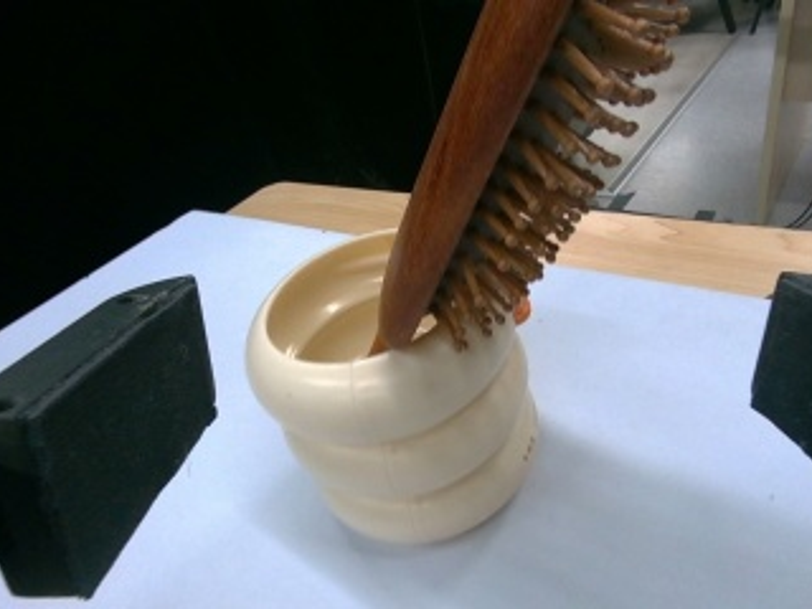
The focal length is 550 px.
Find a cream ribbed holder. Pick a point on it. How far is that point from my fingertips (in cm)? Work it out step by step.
Where the fingertips would meet: pixel (486, 336), depth ≈ 11.2 cm
Cream ribbed holder: pixel (402, 407), depth ≈ 17.6 cm
Ahead = object depth - fingertip depth = 17.6 - 11.2 = 6.4 cm
Right of the fingertips ≈ -2.2 cm
Down from the fingertips ≈ 2.6 cm
Total distance = sqrt(ahead^2 + right^2 + down^2) = sqrt(6.4^2 + (-2.2)^2 + 2.6^2) = 7.2 cm
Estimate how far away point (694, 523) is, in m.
0.21
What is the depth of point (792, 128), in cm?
140.2
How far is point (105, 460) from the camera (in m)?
0.07
